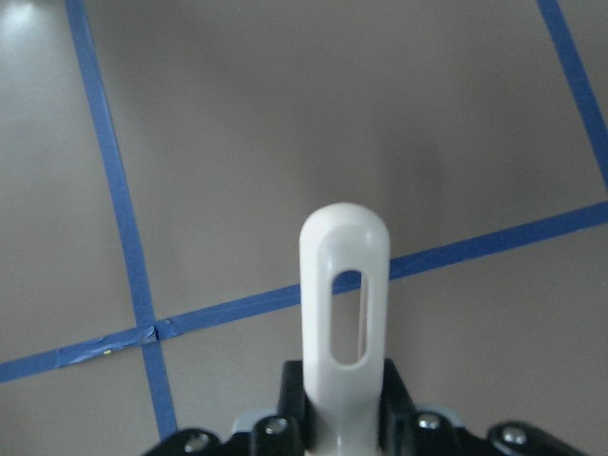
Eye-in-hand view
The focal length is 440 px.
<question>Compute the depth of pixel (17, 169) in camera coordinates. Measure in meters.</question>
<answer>Pixel (17, 169) sits about 0.242 m away.</answer>
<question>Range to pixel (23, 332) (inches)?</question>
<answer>Roughly 9.1 in from the viewpoint.</answer>
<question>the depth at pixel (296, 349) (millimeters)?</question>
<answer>I'd estimate 219 mm.</answer>
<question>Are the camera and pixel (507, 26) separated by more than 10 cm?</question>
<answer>Yes.</answer>
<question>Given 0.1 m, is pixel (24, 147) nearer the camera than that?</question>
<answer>No.</answer>
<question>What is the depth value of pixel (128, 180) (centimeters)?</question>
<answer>Somewhere near 23.6 cm.</answer>
